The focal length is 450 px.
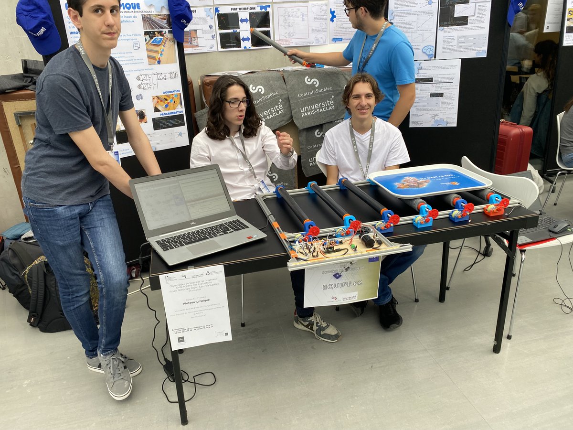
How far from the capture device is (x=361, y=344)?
2.18m

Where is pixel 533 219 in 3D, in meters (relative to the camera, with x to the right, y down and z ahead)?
(0.96, 0.02, 1.76)

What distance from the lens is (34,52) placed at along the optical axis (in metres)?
3.12

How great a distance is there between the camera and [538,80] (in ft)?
13.7

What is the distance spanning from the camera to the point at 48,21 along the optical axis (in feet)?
7.02

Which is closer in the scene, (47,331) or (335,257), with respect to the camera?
(335,257)

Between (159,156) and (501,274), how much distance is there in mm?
2228

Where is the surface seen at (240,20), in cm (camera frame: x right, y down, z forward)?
(-35, -149, 348)

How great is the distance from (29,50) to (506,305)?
331 cm

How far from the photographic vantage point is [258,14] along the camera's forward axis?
11.4ft

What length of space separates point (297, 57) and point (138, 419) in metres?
2.51

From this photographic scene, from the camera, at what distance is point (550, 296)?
8.25 ft

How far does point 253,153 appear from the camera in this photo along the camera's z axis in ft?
8.05

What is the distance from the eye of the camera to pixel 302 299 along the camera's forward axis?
6.98 ft

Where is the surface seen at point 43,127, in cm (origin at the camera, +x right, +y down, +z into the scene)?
(-86, -31, 160)

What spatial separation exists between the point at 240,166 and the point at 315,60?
1.23 meters

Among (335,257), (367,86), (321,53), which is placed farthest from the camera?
(321,53)

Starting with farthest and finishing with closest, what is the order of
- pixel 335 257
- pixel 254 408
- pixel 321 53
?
pixel 321 53
pixel 254 408
pixel 335 257

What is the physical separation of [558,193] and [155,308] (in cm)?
310

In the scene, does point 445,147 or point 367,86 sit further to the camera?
point 445,147

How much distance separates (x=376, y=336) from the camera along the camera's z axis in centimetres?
223

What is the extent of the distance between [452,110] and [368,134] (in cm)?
120

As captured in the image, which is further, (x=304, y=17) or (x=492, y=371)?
(x=304, y=17)
